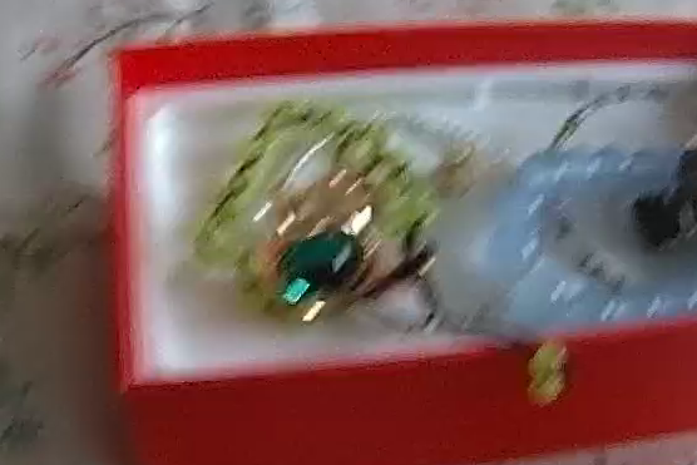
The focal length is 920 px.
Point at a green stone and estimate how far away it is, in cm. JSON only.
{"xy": [314, 266], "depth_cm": 18.3}
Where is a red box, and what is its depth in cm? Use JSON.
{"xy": [425, 407], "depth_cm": 18.1}
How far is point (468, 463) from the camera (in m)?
0.206
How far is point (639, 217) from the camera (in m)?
0.208
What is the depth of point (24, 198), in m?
0.253
